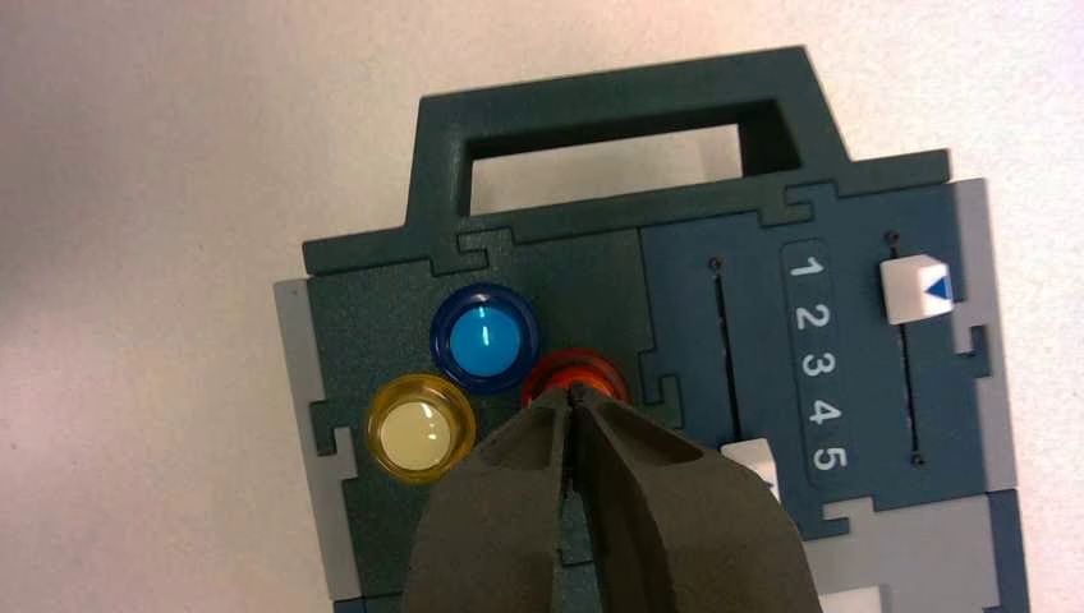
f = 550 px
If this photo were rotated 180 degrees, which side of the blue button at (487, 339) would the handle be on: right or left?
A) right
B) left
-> B
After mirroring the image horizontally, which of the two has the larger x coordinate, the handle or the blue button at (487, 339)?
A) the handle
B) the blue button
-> B
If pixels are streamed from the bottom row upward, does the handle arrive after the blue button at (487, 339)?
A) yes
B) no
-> A
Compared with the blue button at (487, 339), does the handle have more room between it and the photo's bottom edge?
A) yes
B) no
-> A
